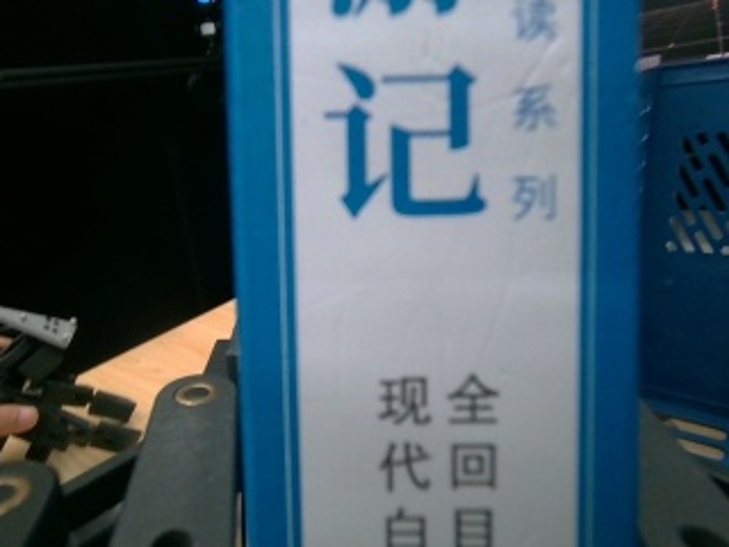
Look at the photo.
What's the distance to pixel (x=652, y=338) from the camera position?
16.4 inches.
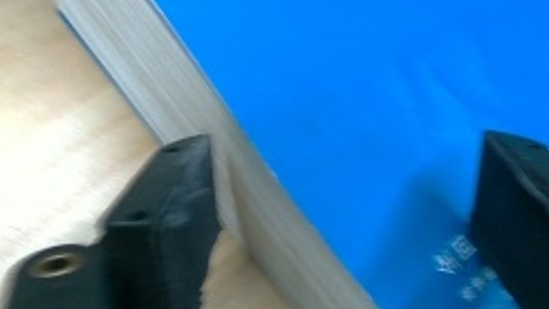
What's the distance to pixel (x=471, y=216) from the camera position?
3.7 inches.
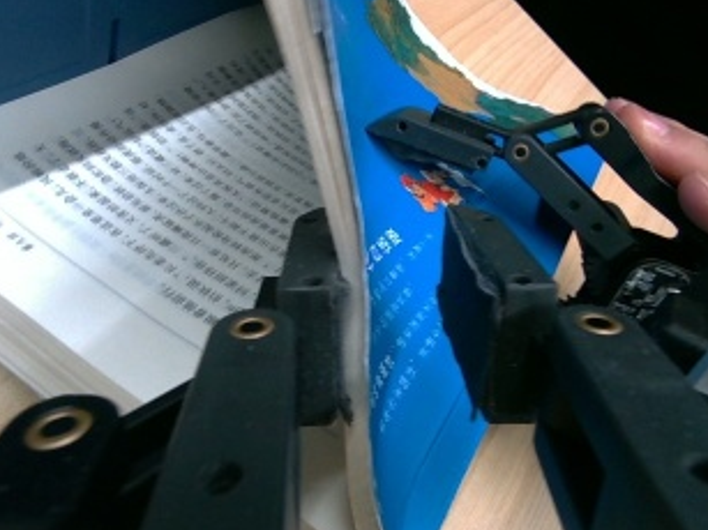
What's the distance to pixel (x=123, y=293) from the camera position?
6.8 inches.
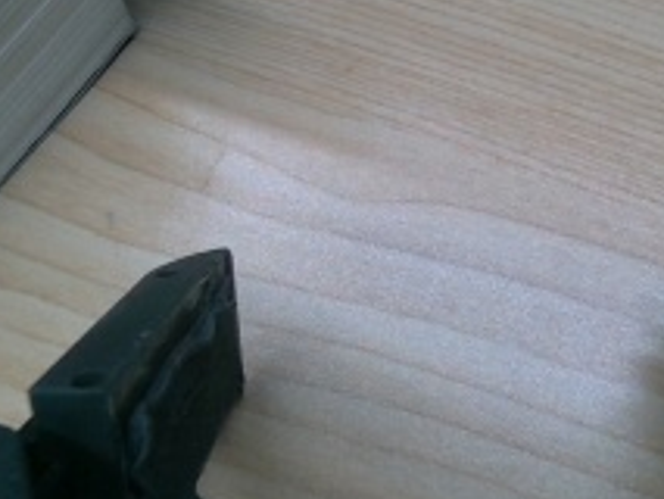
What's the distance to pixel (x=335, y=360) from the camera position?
4.4 inches.
